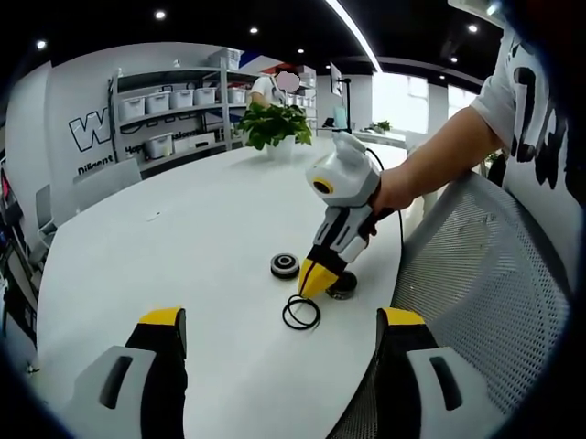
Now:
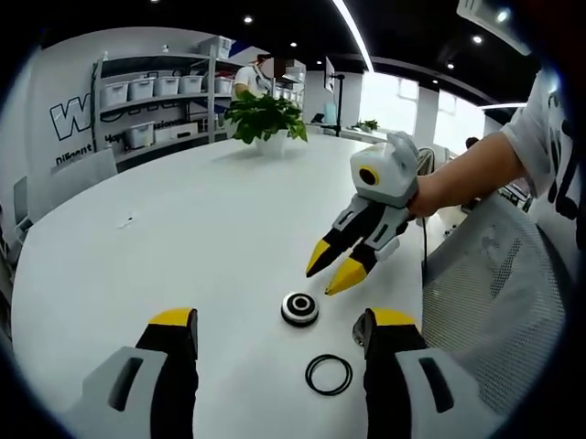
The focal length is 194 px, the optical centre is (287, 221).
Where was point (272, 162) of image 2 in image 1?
[281, 165]
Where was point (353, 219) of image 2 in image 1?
moved
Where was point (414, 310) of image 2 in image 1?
[387, 276]
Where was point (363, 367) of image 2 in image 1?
[332, 313]
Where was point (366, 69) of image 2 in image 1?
[375, 70]
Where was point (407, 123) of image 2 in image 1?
[420, 121]
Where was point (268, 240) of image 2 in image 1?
[269, 223]
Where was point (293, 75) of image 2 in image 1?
[304, 81]
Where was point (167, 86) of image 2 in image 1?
[182, 99]
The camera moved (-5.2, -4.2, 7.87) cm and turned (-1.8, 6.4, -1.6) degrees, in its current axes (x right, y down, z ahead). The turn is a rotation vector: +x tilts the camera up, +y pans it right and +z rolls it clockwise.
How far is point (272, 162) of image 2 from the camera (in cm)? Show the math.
Match in image 1: (281, 165)
Lens distortion: small
With the camera's turn undone = (281, 165) rotated by (1.8, -6.4, 1.6) degrees = (261, 157)
Parallax in x = 261 − 272 = -11 px
Pixels from centre = 261 − 287 = -26 px
Depth = (focal length × move right − pixels from centre × move ahead) / parallax = (194 × (-5.2) − (-26) × 7.87) / (-11) = (-1008.8 − (-204.62)) / (-11) = -804.18 / (-11) = 73.1 cm
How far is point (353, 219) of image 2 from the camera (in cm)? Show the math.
Match in image 1: it moved, so can't triangulate
Estimated depth ≈ 23.6 cm
